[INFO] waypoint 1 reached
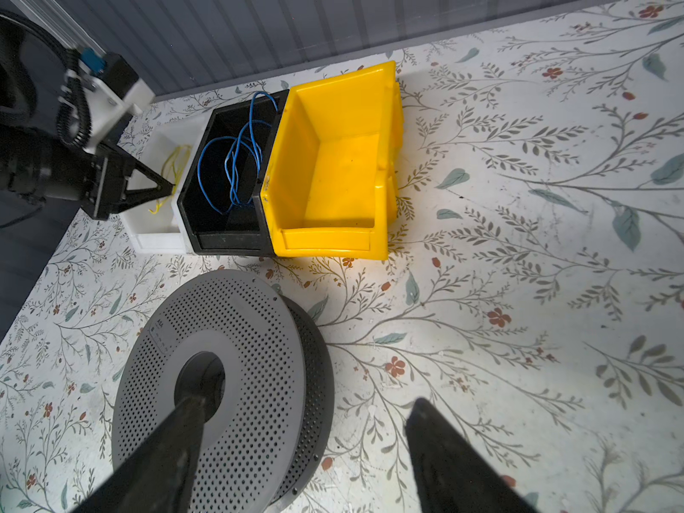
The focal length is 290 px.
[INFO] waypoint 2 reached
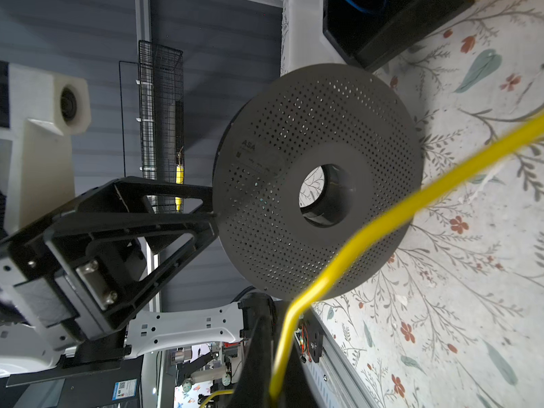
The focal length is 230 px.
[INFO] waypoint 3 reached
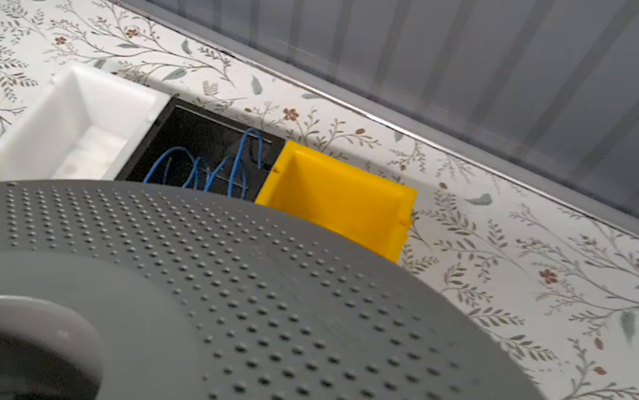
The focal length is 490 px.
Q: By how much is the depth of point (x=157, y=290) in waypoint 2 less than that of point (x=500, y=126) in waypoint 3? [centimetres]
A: 45.0
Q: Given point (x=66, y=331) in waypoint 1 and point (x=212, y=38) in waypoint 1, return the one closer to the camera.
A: point (x=66, y=331) in waypoint 1
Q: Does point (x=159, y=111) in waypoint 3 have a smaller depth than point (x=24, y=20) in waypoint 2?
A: yes
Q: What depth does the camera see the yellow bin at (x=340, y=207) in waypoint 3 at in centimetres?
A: 47.8
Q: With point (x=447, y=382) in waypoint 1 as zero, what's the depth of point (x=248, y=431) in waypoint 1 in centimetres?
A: -3.7
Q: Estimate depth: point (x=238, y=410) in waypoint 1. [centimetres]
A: 21.4
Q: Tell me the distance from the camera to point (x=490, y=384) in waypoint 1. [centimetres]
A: 23.5
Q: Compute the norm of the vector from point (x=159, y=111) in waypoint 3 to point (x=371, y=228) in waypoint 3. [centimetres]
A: 22.5
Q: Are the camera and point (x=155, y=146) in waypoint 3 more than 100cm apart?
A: no
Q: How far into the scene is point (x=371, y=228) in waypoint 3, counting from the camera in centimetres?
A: 48.2
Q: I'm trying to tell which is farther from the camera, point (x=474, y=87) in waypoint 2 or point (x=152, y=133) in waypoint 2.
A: point (x=152, y=133) in waypoint 2
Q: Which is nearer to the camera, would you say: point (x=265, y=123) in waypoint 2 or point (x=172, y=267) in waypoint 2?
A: point (x=172, y=267) in waypoint 2
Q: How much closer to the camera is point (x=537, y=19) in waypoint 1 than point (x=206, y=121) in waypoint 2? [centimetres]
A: 32.1
